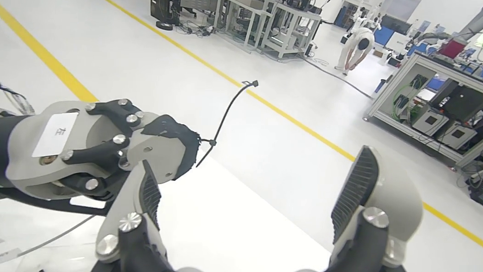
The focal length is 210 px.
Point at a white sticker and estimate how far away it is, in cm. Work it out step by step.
Location: (58, 127)
Endpoints: (45, 156), (65, 113)
Span in pixels = √((65 - 45)² + (156 - 113)²) = 47 px
Actual span ≈ 3.6 cm
Distance from the camera = focal length × actual span / span in pixels = 210 × 3.6 / 47 = 16.1 cm
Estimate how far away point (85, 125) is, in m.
0.153
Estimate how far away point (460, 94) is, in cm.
245.0
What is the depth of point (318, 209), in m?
1.438
